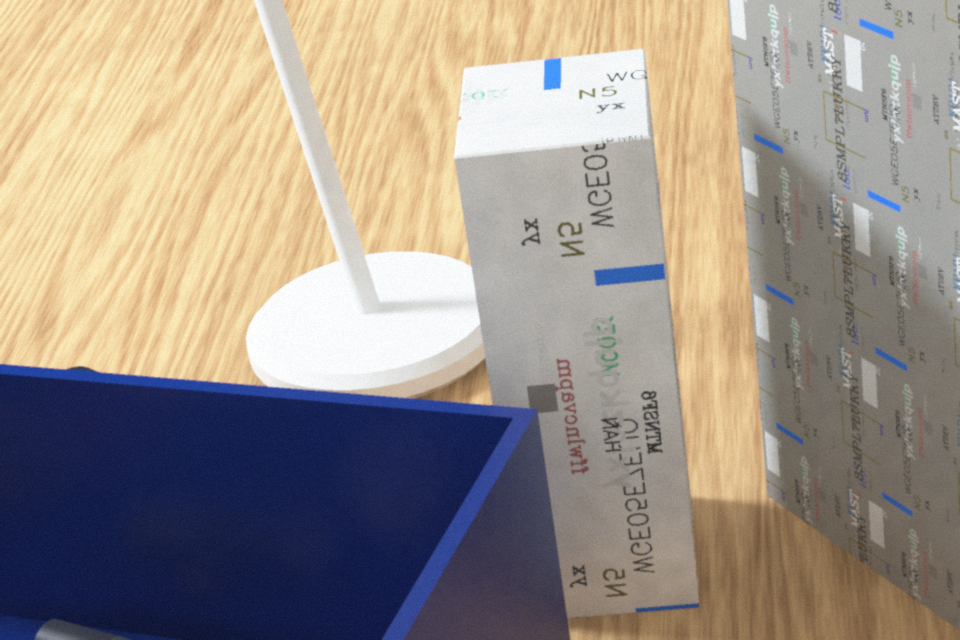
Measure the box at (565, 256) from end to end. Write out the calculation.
Actual size ≈ 20.8 cm
Edges: (545, 60), (602, 614)
Apparent size = sqrt((602 - 545)^2 + (614 - 60)^2) = 557 px
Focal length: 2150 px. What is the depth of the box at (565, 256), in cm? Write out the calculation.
Distance from the camera = focal length * actual size / apparent size = 2150 * 20.8 / 557 = 80.3 cm
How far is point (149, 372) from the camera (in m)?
1.01
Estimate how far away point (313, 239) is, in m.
1.10
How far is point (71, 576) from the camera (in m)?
0.83
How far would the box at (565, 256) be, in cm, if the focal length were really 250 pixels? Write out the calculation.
Distance from the camera = focal length * actual size / apparent size = 250 * 20.8 / 557 = 9.3 cm
